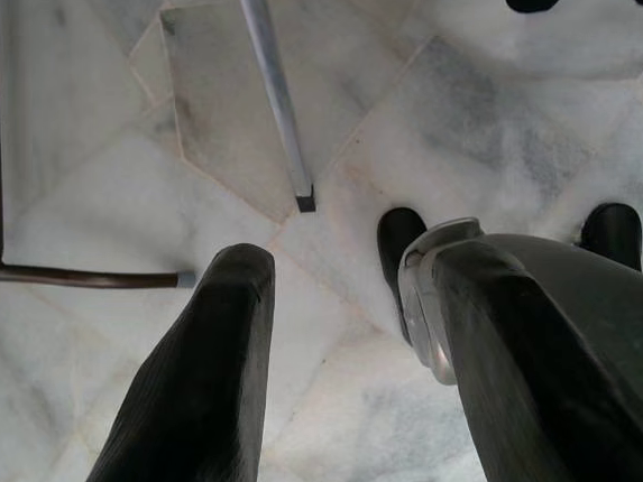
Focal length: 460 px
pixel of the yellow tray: no yellow tray in this image
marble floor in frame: yep
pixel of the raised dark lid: no raised dark lid visible
